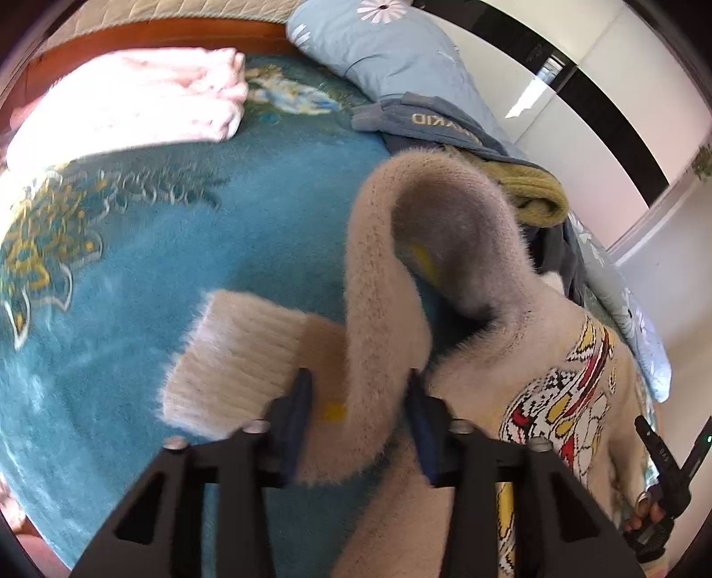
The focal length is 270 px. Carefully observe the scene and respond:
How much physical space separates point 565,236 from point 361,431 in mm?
426

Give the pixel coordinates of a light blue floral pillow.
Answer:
(401, 54)

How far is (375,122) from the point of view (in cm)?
34.8

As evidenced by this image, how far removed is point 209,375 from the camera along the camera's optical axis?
10.4cm

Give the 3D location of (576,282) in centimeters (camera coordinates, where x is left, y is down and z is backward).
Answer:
(-36.3, -3.7, -33.9)

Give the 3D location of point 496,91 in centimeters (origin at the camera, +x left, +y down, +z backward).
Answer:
(-83.9, -126.4, -107.8)

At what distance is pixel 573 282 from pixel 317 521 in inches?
18.30

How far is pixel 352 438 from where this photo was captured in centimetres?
9.2

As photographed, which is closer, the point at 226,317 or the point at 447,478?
the point at 447,478

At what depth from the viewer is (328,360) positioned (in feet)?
0.449

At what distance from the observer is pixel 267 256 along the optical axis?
0.554 feet

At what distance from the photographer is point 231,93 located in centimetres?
20.1

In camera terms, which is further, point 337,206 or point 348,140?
point 348,140

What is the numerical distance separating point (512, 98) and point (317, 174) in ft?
5.466

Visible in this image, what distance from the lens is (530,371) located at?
146mm

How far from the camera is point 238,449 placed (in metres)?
0.065

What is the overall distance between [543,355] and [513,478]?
0.369 ft

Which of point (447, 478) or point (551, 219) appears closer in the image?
point (447, 478)

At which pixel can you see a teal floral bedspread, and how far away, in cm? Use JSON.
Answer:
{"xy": [156, 276], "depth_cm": 12.7}
